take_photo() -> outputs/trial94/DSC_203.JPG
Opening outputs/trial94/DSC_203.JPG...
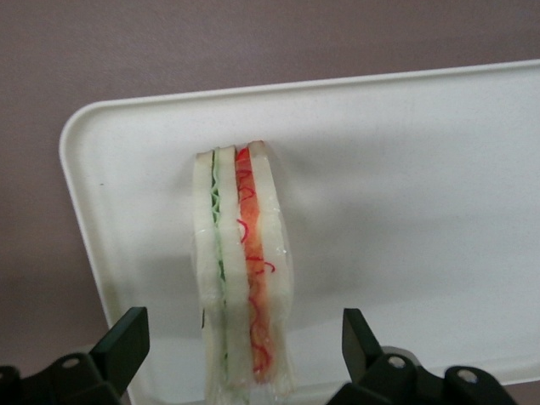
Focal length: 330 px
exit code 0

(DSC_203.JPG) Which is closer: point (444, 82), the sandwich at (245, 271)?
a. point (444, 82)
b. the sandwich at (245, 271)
b. the sandwich at (245, 271)
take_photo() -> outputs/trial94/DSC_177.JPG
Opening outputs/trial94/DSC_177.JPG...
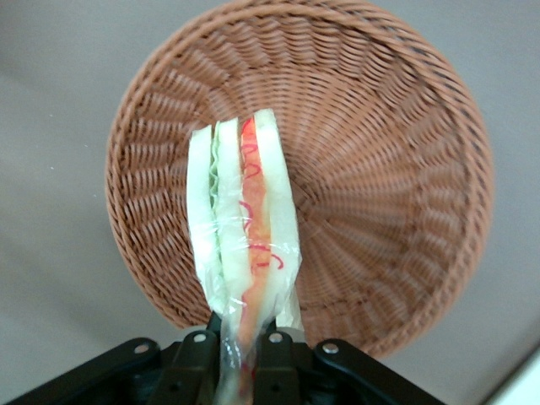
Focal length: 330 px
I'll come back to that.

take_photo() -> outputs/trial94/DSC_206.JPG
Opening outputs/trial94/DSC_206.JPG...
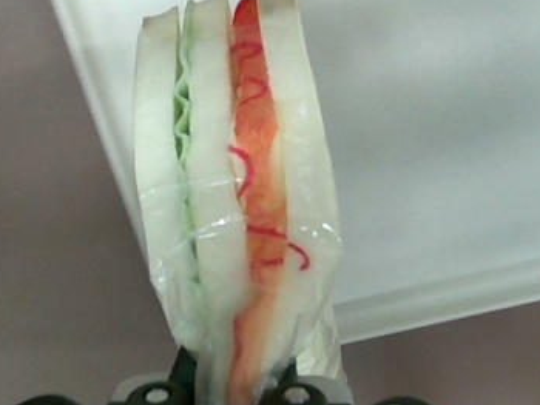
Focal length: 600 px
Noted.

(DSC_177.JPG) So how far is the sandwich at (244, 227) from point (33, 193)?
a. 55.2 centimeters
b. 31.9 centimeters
b. 31.9 centimeters
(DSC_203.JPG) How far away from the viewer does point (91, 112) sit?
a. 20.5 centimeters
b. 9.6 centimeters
a. 20.5 centimeters
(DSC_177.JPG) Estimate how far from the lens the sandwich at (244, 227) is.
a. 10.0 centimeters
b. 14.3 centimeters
b. 14.3 centimeters
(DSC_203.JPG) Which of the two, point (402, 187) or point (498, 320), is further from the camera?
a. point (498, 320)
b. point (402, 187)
a. point (498, 320)
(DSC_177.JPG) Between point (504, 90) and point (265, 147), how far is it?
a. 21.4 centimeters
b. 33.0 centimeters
a. 21.4 centimeters
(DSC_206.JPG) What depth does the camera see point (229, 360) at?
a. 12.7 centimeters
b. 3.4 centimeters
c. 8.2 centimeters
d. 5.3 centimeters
a. 12.7 centimeters
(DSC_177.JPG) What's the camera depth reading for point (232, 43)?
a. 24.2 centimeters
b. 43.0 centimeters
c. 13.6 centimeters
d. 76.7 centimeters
a. 24.2 centimeters
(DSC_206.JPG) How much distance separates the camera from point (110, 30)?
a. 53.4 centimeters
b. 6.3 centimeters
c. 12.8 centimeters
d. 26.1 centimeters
d. 26.1 centimeters
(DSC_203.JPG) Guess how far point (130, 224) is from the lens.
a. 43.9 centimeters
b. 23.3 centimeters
b. 23.3 centimeters
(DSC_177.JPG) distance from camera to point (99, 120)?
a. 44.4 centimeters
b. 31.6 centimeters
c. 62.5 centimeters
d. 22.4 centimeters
b. 31.6 centimeters
